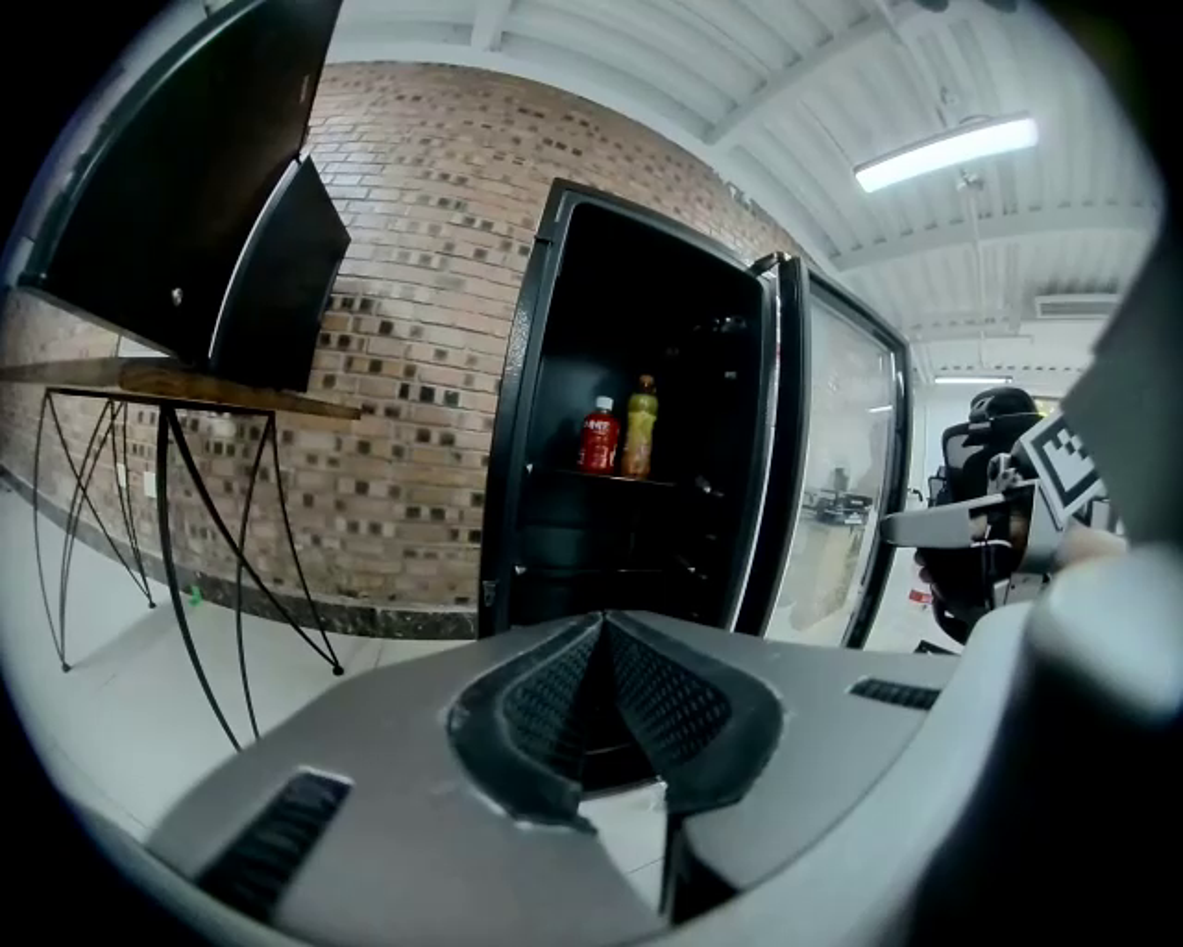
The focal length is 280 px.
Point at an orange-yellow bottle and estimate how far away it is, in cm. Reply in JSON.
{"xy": [640, 428], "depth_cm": 56.0}
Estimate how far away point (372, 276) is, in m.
0.641
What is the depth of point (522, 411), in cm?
28.1
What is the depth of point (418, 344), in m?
0.734
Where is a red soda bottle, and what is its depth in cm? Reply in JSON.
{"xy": [601, 435], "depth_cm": 49.9}
